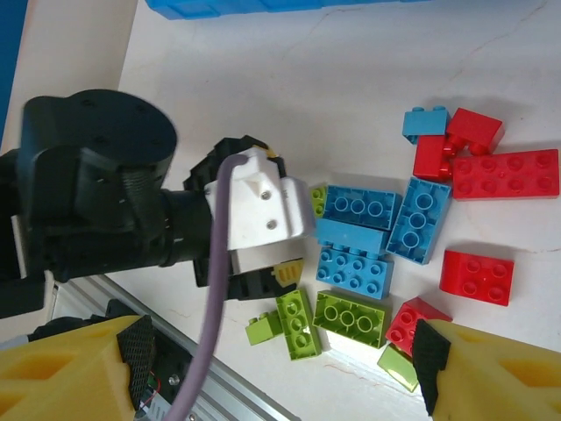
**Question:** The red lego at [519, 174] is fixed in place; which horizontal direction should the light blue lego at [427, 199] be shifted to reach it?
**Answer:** right

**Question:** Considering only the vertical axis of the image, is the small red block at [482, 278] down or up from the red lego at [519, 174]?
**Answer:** down

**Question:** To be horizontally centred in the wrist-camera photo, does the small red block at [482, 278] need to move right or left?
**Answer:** left

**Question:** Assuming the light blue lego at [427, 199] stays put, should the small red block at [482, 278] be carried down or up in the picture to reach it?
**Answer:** up

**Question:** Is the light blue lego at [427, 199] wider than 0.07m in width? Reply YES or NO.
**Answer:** NO

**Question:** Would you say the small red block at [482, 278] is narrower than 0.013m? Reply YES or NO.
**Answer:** NO

